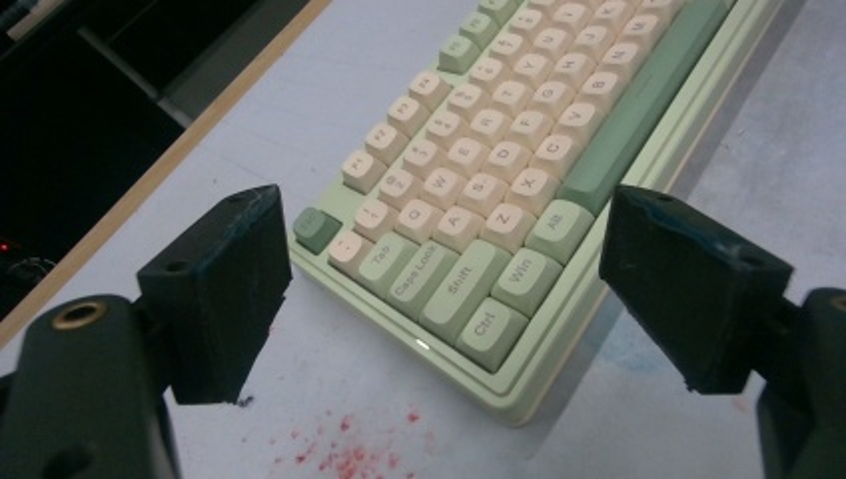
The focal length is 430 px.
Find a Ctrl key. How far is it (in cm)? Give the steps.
Pixel: (495, 328)
Edges: (474, 359), (507, 307)
Apparent size = √((507 - 474)² + (359 - 307)²) = 62 px
True size ≈ 2.1 cm
Distance from the camera = focal length × true size / apparent size = 430 × 2.1 / 62 = 14.6 cm
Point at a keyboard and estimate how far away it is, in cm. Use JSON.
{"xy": [561, 102], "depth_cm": 19.2}
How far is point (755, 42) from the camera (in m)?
0.190
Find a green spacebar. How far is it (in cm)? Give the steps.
Pixel: (591, 180)
Edges: (627, 90), (662, 113)
Apparent size = √((662 - 627)² + (113 - 90)²) = 42 px
True size ≈ 1.7 cm
Distance from the camera = focal length × true size / apparent size = 430 × 1.7 / 42 = 17.4 cm
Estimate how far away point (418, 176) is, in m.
0.201
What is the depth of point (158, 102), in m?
1.432
